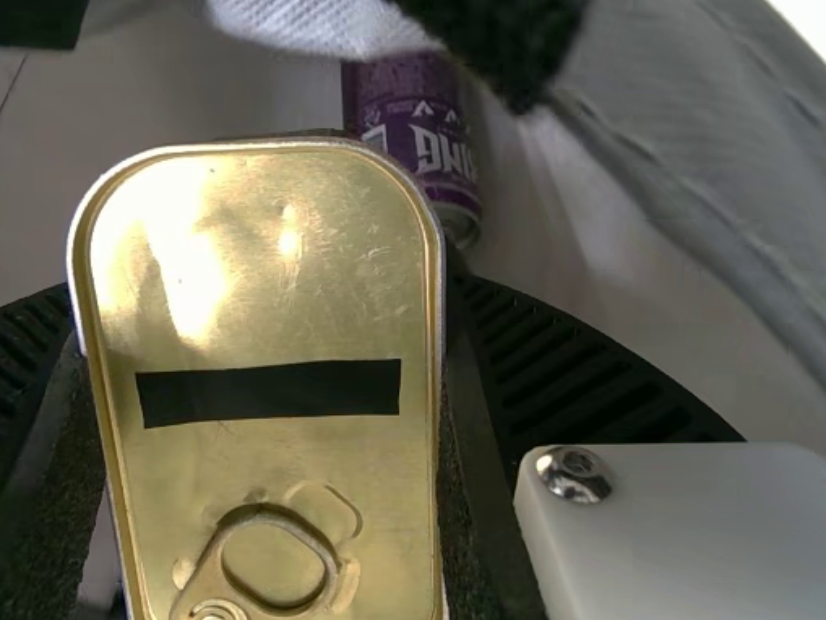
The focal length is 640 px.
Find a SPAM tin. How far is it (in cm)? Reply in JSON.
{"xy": [265, 294], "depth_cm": 9.4}
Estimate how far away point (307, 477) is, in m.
0.099
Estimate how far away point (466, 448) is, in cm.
7.5
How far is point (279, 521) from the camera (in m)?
0.098
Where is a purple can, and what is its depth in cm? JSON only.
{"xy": [416, 140], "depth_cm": 25.3}
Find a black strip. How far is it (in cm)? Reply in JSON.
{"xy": [268, 393], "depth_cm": 9.7}
